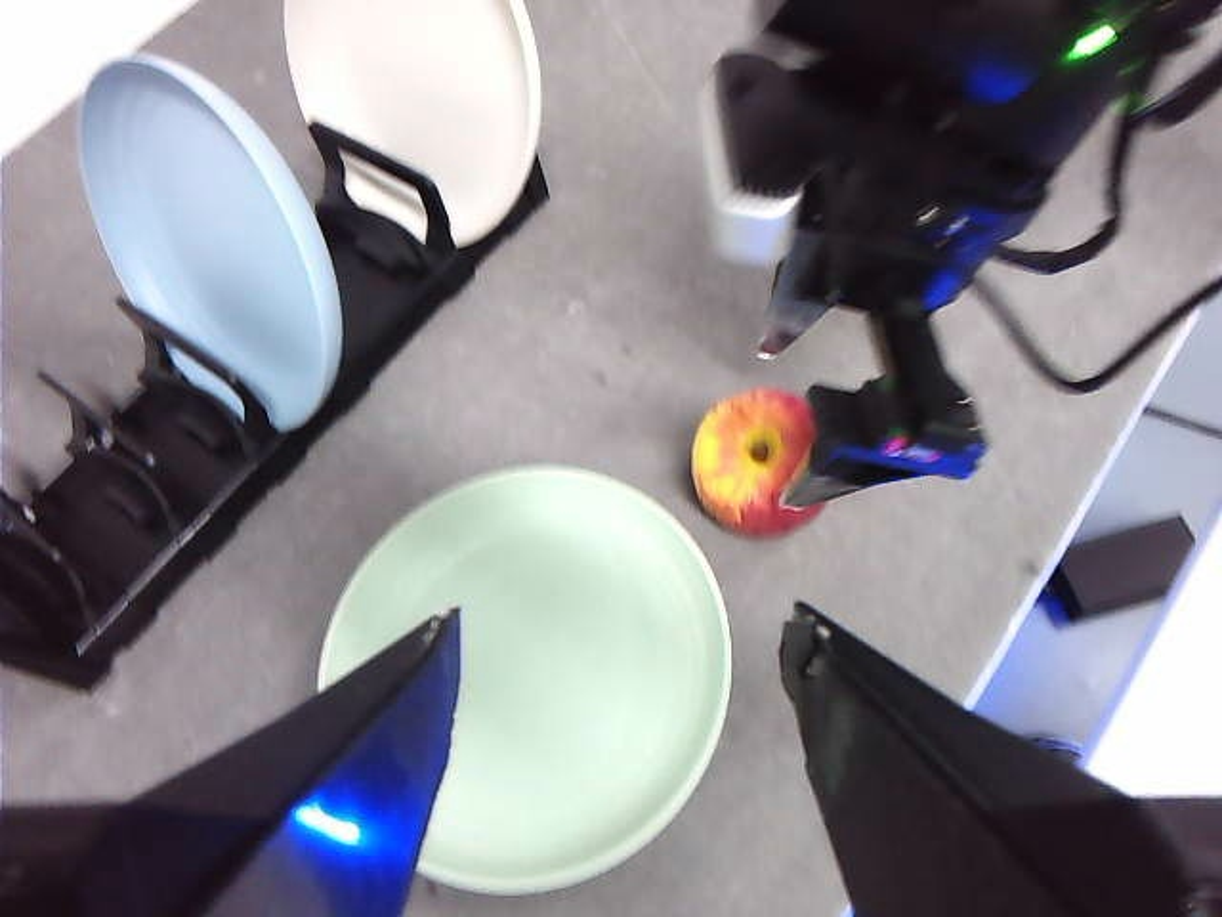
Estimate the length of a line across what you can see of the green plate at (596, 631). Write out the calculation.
Physical size ≈ 20.2 cm
Edges: (442, 496), (637, 851)
Apparent size = √((637 − 442)² + (851 − 496)²) = 405 px
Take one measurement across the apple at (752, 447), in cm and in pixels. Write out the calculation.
Physical size ≈ 7.0 cm
Edges: (748, 393), (761, 536)
Apparent size = √((761 − 748)² + (536 − 393)²) = 144 px
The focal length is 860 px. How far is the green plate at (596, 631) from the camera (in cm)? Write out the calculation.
Depth = focal length × physical size ÷ apparent size = 860 × 20.2 ÷ 405 = 42.9 cm
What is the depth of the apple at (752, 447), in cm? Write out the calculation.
Depth = focal length × physical size ÷ apparent size = 860 × 7.0 ÷ 144 = 41.8 cm
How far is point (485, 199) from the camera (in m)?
0.53
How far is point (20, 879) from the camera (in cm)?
5.2
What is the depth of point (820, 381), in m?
0.50
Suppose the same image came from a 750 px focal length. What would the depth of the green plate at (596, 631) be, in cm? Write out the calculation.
Depth = focal length × physical size ÷ apparent size = 750 × 20.2 ÷ 405 = 37.4 cm
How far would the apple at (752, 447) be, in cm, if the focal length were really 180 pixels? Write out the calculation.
Depth = focal length × physical size ÷ apparent size = 180 × 7.0 ÷ 144 = 8.8 cm
